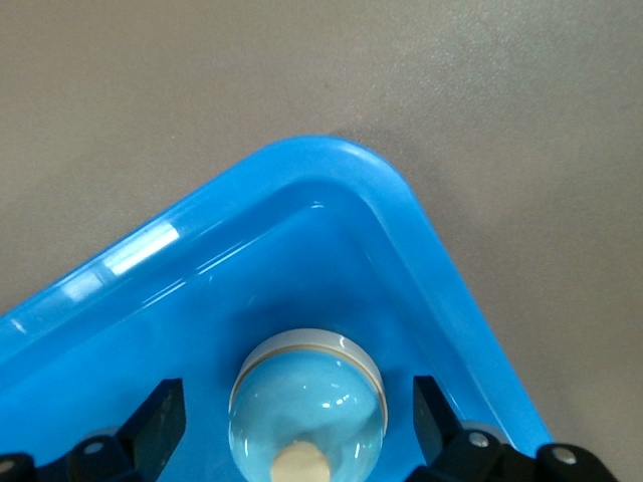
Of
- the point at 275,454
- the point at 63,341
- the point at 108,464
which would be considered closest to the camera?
the point at 108,464

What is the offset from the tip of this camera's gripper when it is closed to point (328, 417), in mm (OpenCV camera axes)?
(12, -1, -34)

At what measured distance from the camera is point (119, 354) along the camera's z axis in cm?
16.4

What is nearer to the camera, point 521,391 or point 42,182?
point 521,391

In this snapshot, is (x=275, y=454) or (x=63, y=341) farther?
(x=63, y=341)

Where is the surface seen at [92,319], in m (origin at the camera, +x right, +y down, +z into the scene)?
(-0.085, 0.028, 0.142)

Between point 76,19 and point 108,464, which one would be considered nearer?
point 108,464

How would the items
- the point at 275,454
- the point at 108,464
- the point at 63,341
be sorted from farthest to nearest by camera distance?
the point at 63,341, the point at 275,454, the point at 108,464

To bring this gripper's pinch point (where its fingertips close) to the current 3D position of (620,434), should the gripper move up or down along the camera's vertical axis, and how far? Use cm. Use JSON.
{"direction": "down", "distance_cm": 2.3}

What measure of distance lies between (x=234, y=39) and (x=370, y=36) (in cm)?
5.1

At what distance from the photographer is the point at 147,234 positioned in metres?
0.12

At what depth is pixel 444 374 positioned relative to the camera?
6.10 inches

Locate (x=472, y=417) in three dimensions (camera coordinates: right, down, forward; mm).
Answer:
(59, 69, 153)

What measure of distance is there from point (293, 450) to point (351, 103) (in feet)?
0.40

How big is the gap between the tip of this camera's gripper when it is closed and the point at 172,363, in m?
0.05

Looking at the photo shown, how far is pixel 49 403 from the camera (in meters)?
0.17

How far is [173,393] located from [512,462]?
0.363 ft

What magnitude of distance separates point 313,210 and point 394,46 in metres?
0.07

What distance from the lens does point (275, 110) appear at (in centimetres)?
14.9

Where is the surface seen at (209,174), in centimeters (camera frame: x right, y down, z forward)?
(-4.5, -2.7, 15.4)

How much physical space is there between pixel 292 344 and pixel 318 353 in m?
0.01

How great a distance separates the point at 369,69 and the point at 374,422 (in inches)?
5.10

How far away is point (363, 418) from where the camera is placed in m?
0.14

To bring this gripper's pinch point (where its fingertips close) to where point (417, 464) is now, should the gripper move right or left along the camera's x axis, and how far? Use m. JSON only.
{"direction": "right", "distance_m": 0.052}

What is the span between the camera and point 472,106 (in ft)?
0.48

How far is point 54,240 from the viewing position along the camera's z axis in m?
0.16

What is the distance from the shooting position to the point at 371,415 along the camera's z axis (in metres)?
0.14
